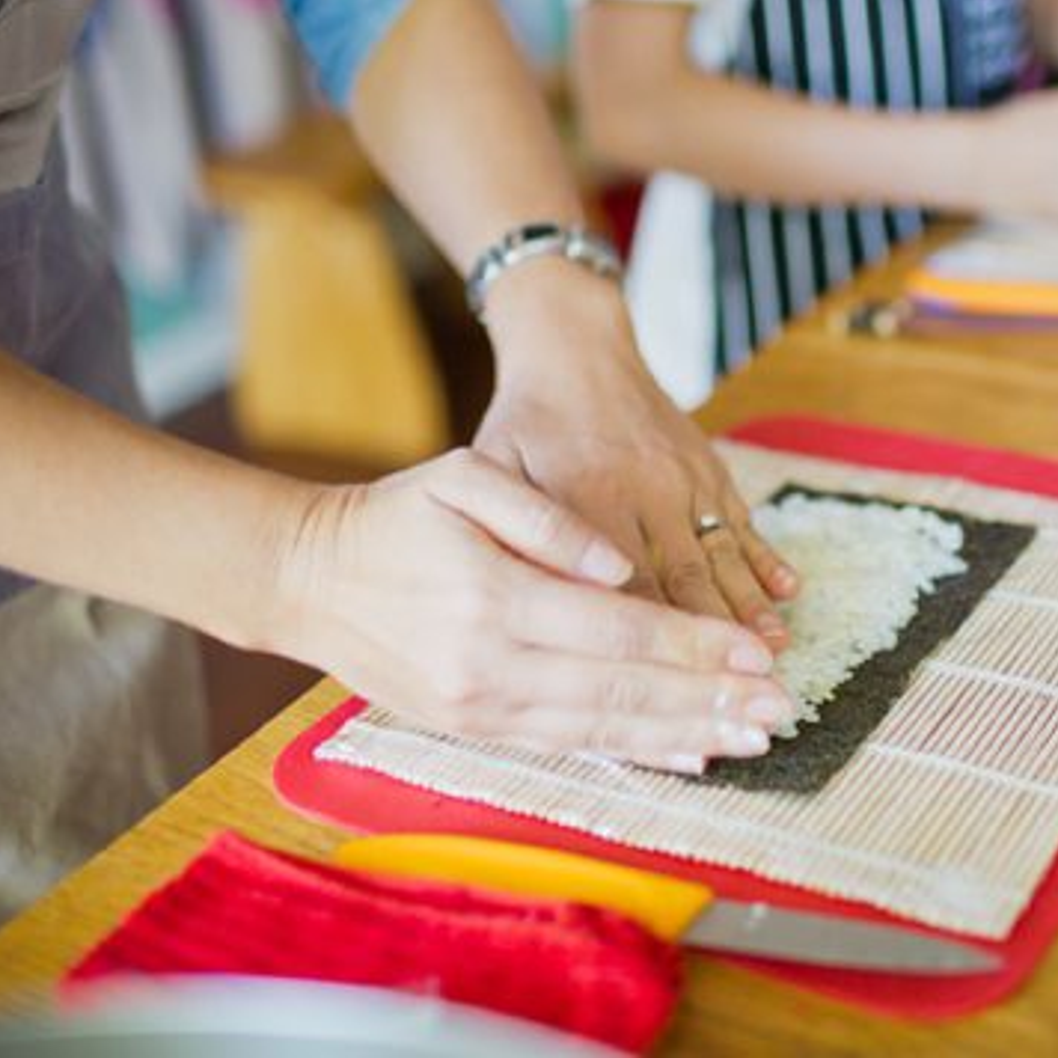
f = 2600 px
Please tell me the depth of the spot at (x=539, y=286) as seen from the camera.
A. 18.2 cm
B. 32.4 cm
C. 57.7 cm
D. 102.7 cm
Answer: D
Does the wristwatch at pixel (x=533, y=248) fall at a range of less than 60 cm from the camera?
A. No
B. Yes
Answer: A
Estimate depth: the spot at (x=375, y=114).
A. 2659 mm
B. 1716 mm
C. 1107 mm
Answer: C
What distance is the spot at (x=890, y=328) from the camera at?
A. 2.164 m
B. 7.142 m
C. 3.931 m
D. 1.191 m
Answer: D
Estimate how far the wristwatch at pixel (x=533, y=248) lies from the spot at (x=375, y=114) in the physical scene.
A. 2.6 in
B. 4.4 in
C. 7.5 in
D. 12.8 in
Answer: B
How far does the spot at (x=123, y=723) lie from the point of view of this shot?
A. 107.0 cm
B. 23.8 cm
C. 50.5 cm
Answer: A
